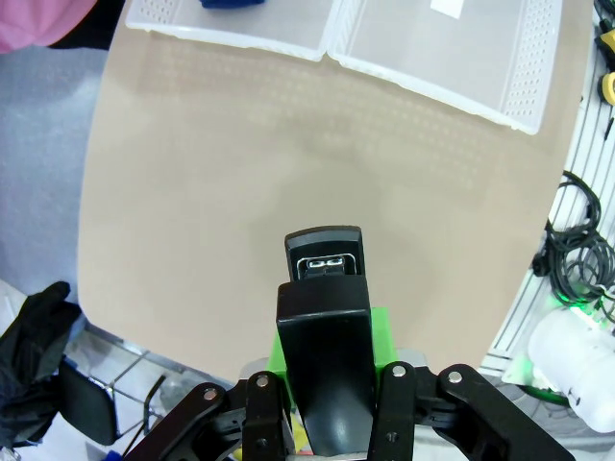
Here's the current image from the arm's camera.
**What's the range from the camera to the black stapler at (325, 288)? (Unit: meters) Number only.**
0.106

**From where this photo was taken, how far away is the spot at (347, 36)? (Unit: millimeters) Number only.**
313

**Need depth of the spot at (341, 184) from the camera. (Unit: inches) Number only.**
15.0

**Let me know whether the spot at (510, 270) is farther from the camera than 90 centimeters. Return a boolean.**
False

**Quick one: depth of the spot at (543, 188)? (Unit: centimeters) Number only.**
36.0

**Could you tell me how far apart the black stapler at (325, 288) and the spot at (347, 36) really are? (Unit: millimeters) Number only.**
304

